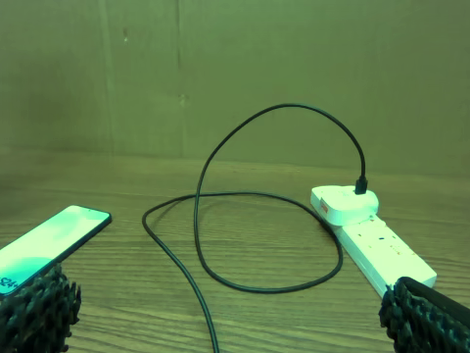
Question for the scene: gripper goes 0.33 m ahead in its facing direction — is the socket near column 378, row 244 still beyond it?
no

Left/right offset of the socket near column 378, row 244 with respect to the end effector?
0.161 m right

